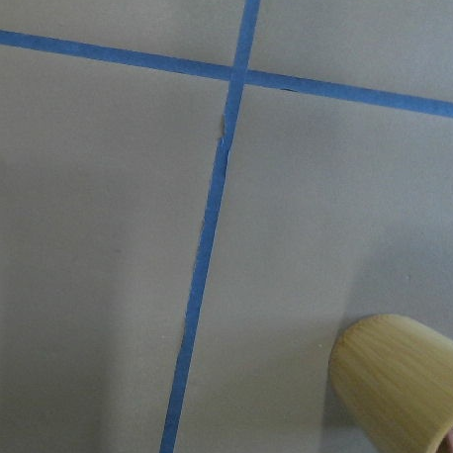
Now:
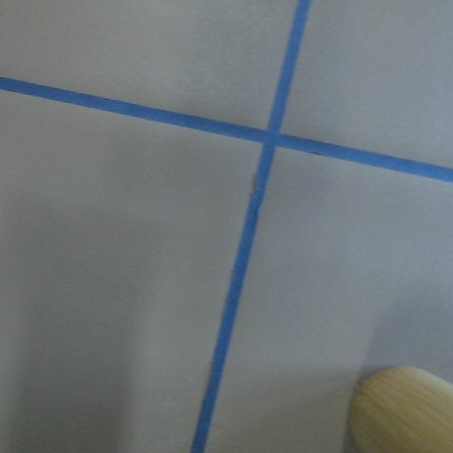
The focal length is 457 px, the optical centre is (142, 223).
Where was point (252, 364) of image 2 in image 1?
[227, 319]
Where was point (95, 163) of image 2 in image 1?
[48, 113]
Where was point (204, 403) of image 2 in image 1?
[178, 361]
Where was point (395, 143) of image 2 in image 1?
[373, 74]
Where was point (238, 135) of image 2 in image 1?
[203, 73]
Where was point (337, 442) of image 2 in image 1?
[318, 394]
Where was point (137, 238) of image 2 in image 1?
[99, 193]
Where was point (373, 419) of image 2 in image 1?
[353, 370]
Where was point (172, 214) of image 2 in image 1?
[135, 164]
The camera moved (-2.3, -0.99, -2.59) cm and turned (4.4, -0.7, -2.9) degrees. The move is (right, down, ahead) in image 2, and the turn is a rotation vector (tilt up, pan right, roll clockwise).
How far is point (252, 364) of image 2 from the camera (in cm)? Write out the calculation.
Same point in image 1: (227, 319)
Lens distortion: small
Without the rotation = (227, 319) rotated by (-4.4, 0.7, 2.9) degrees = (229, 361)
Shift in x = 229 − 252 = -23 px
Pixels from centre = 229 − 142 = 87 px
Depth = (focal length × move right − pixels from centre × move ahead) ÷ shift = (457 × (-2.3) − 87 × (-2.59)) ÷ (-23) = (-1051.1 − (-225.33)) ÷ (-23) = -825.77 ÷ (-23) = 35.9 cm
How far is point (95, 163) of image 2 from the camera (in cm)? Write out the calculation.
Same point in image 1: (48, 113)
Lens distortion: small
Without the rotation = (48, 113) rotated by (-4.4, 0.7, 2.9) degrees = (60, 145)
Shift in x = 60 − 95 = -35 px
Pixels from centre = 60 − 142 = -82 px
Depth = (focal length × move right − pixels from centre × move ahead) ÷ shift = (457 × (-2.3) − (-82) × (-2.59)) ÷ (-35) = (-1051.1 − 212.38) ÷ (-35) = -1263.48 ÷ (-35) = 36.1 cm
